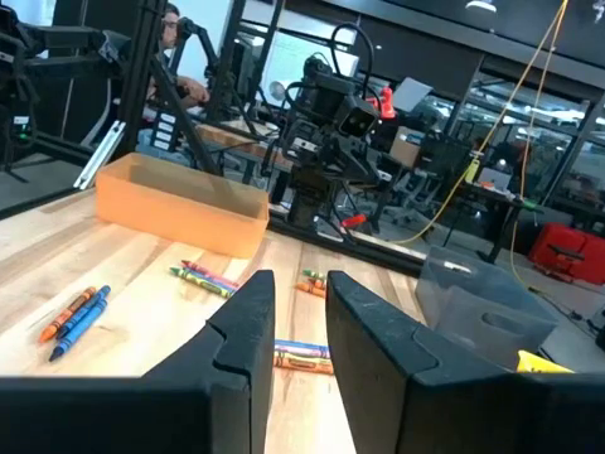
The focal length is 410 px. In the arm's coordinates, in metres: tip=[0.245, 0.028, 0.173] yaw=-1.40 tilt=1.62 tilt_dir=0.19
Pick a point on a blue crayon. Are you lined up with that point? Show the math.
Blue crayon: pixel (66, 342)
Going straight down, the gripper lands: below the image
Gap right in the image ~ -0.130 m
Gap up in the image ~ 0.185 m
Image right, in the arm's axes = (cos(yaw), sin(yaw)) = (cos(-1.40), sin(-1.40)) = (0.170, -0.985)
Image up, in the arm's axes = (-sin(yaw), cos(yaw)) = (0.985, 0.170)
Move = gap right * image right + gap up * image up = -0.130 * (0.170, -0.985) + 0.185 * (0.985, 0.170) = (0.160, 0.160) m
New position = tip + move = (0.245, 0.028) + (0.160, 0.160) = (0.405, 0.188) m
Length of the move = sqrt(0.160**2 + 0.160**2) = 0.226 m
Lined up (within 0.02 m)? 0.226 >= 0.02, so no
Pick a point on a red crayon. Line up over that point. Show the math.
Red crayon: pixel (189, 265)
Going straight down, the gripper lands: below the image
Gap right in the image ~ -0.069 m
Gap up in the image ~ 0.387 m
Image right, in the arm's axes = (cos(yaw), sin(yaw)) = (cos(-1.40), sin(-1.40)) = (0.170, -0.985)
Image up, in the arm's axes = (-sin(yaw), cos(yaw)) = (0.985, 0.170)
Move = gap right * image right + gap up * image up = -0.069 * (0.170, -0.985) + 0.387 * (0.985, 0.170) = (0.369, 0.134) m
New position = tip + move = (0.245, 0.028) + (0.369, 0.134) = (0.614, 0.162) m
Length of the move = sqrt(0.369**2 + 0.134**2) = 0.393 m
Lined up before the move (within 0.02 m)? 0.393 >= 0.02, so no
